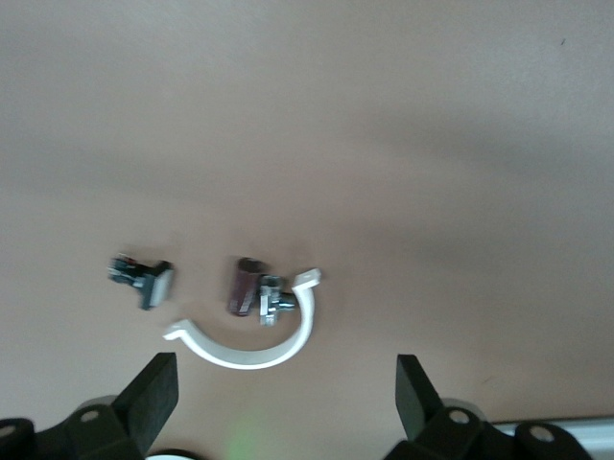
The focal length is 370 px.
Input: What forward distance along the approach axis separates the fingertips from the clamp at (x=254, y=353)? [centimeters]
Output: 29.0
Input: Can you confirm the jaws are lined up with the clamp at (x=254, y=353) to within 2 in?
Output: No.
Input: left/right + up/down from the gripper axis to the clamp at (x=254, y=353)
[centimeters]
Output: 5.9 to the left, 11.2 down
